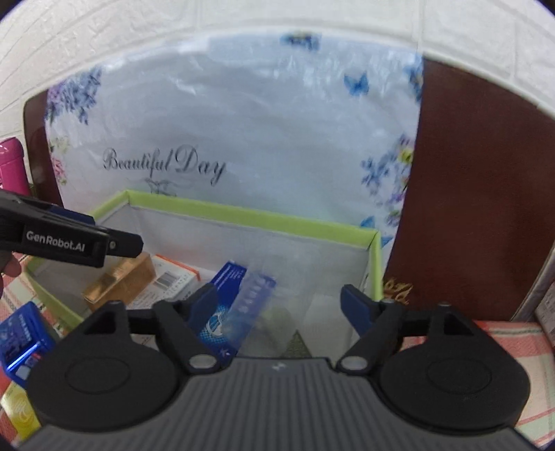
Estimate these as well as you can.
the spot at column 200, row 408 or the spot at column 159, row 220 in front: spot at column 200, row 408
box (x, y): column 250, row 215
